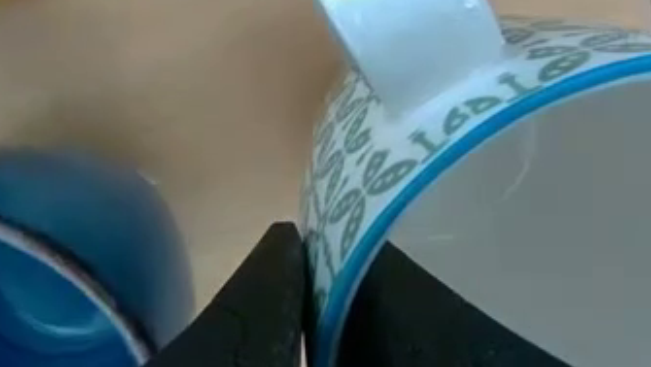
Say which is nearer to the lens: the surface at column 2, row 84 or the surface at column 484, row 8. surface at column 484, row 8
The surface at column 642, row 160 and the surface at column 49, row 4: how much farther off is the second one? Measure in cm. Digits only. 5.8
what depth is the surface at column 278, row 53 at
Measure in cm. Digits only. 19.6
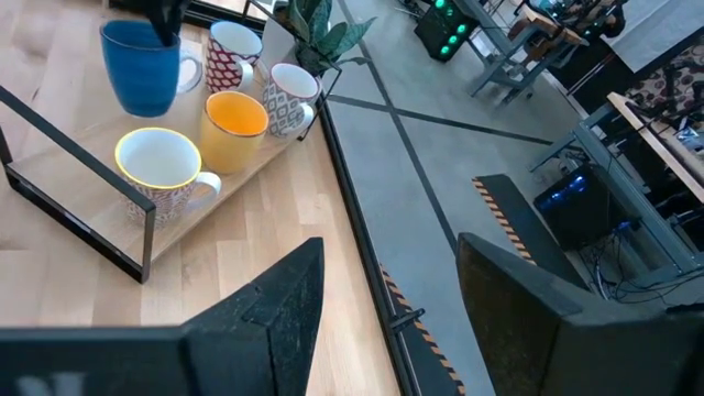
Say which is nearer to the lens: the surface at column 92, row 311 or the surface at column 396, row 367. surface at column 92, row 311
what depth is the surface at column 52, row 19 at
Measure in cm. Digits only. 60.1
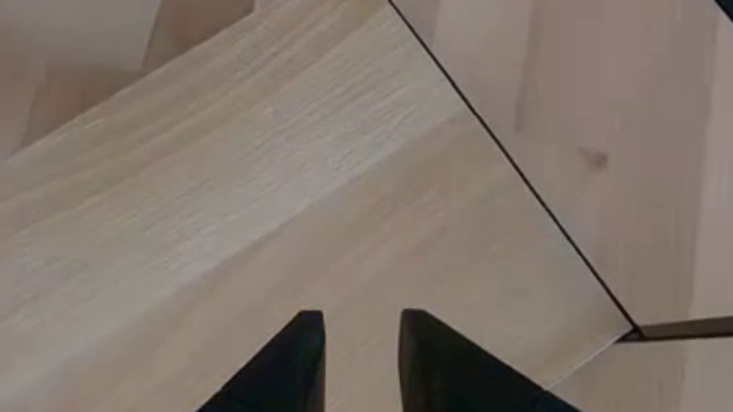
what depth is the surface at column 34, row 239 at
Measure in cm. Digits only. 24.8
